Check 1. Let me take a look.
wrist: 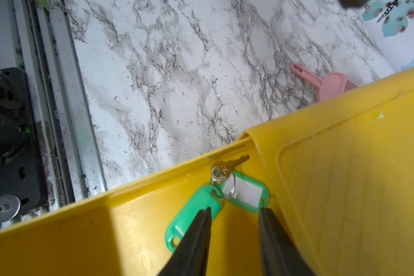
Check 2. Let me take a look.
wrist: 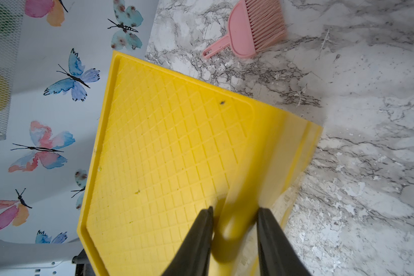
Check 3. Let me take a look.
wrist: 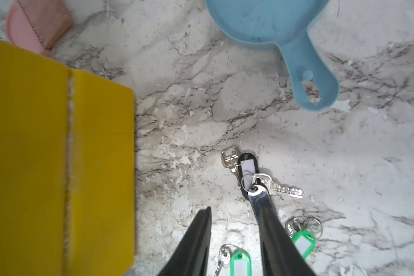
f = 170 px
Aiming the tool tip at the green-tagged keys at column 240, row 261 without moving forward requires 0.4in to the right and 4.5in down.
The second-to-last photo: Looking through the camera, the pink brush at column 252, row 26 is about 13.1in away.
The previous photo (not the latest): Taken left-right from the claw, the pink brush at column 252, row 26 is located 1.5in to the right.
